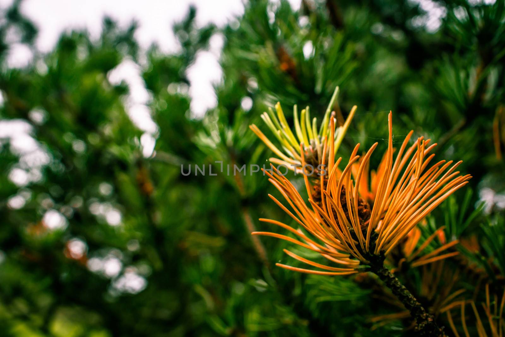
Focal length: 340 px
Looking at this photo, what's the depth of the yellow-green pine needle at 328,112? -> 0.174 m.
